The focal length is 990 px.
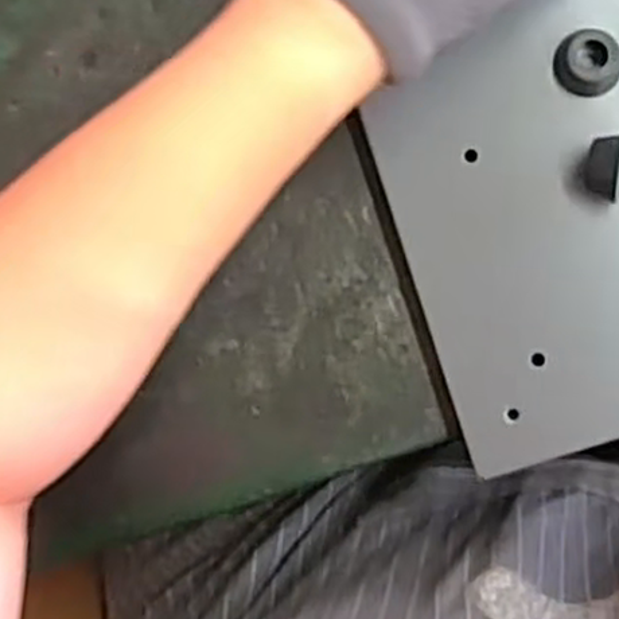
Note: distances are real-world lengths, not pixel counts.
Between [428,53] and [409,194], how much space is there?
73 millimetres

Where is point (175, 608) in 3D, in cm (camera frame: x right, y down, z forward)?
(-6.6, 15.0, 51.9)

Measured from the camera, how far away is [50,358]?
299 millimetres

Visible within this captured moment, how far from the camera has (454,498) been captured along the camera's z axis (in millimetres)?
472

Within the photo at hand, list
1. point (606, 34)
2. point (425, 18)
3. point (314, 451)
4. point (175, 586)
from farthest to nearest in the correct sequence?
point (175, 586) → point (314, 451) → point (606, 34) → point (425, 18)

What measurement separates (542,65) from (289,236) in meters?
0.117

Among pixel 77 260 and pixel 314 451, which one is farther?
pixel 314 451

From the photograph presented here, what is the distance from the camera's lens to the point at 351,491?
20.14 inches

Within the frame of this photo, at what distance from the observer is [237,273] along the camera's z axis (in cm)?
39.2

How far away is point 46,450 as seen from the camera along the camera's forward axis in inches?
12.44

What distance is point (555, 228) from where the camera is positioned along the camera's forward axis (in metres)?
0.360

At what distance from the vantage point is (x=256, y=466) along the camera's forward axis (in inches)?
15.40

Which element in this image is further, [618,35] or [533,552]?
[533,552]

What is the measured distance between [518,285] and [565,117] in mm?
65

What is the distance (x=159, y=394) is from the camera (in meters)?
0.394

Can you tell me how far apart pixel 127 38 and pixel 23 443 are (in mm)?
175

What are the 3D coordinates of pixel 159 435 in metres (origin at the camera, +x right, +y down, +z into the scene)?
(-0.057, 0.048, 0.394)

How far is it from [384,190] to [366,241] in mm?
24

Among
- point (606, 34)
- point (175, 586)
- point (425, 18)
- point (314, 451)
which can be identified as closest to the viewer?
point (425, 18)

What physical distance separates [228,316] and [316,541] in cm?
14.3

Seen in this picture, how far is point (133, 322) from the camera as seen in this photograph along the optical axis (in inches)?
12.15

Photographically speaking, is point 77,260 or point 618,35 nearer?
point 77,260

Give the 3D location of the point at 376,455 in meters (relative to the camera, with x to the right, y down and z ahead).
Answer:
(0.026, 0.056, 0.386)
